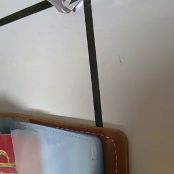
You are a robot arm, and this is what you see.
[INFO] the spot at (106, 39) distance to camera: 0.091 metres
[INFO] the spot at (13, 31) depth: 0.130 metres
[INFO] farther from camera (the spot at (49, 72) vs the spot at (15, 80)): The spot at (15, 80)
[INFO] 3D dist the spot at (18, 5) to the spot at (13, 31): 0.014 metres
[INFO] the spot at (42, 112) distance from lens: 0.122 metres
